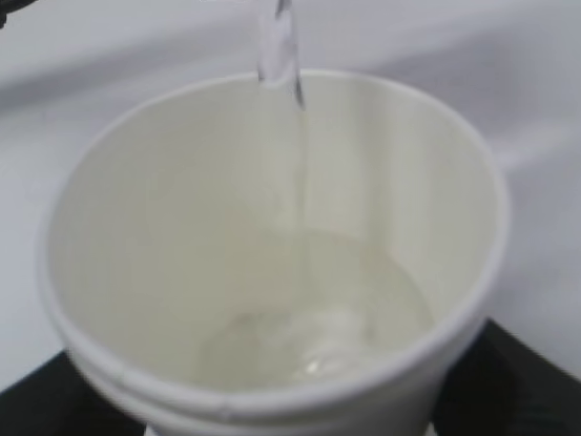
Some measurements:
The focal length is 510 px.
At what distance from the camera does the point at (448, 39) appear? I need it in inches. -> 15.1 in, roughly.
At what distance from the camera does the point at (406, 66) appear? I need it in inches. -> 14.2 in, roughly.
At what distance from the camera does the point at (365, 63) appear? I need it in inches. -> 14.7 in, roughly.
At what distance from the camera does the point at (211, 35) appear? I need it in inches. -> 17.7 in, roughly.
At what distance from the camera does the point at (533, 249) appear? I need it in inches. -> 8.6 in, roughly.
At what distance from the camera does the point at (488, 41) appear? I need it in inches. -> 14.6 in, roughly.
